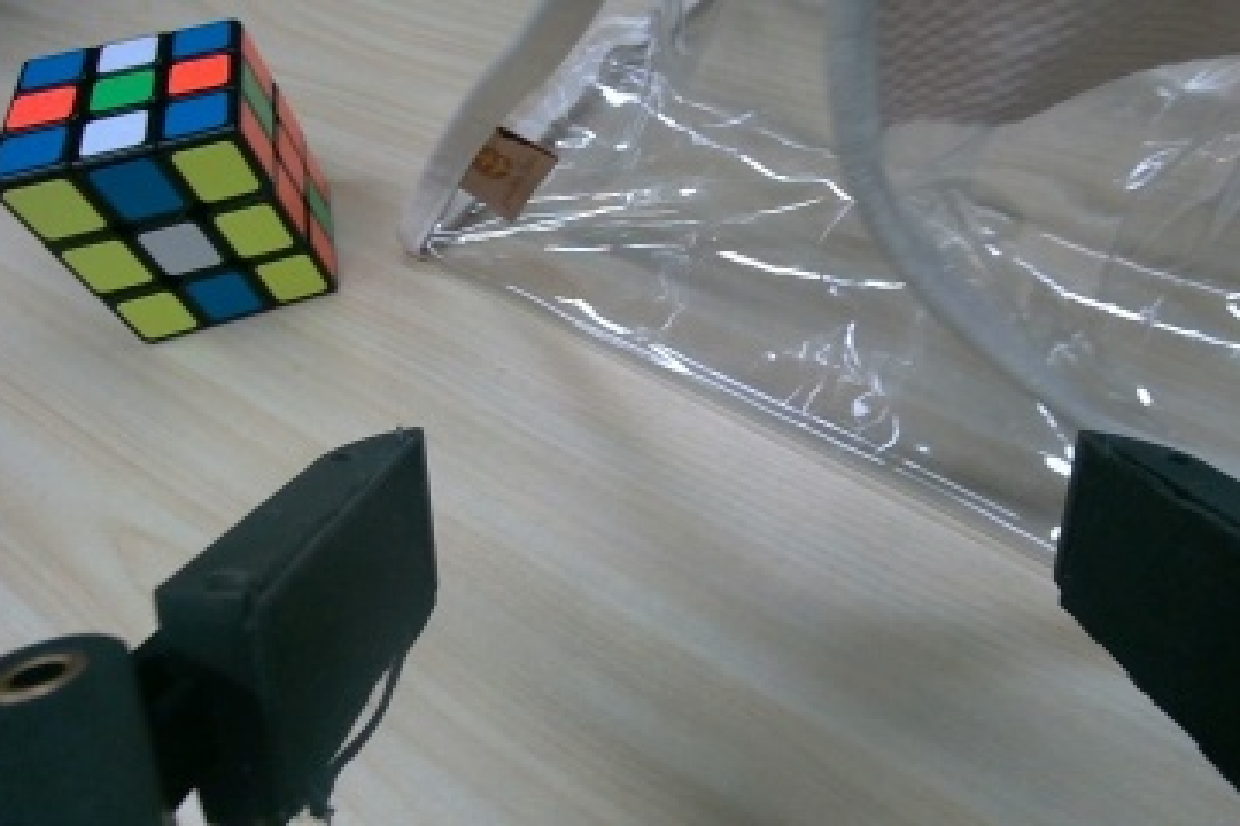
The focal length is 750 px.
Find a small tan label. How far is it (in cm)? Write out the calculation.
Pixel: (511, 163)
Edges: (479, 152), (534, 188)
Size in the image = √((534 − 479)² + (188 − 152)²) = 66 px
Actual size ≈ 1.7 cm
Distance = focal length × actual size / size in the image = 750 × 1.7 / 66 = 19.3 cm
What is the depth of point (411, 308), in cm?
21.6
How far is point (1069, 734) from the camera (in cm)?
14.3
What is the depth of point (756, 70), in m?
0.272
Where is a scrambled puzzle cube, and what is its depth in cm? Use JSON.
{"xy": [156, 173], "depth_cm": 17.7}
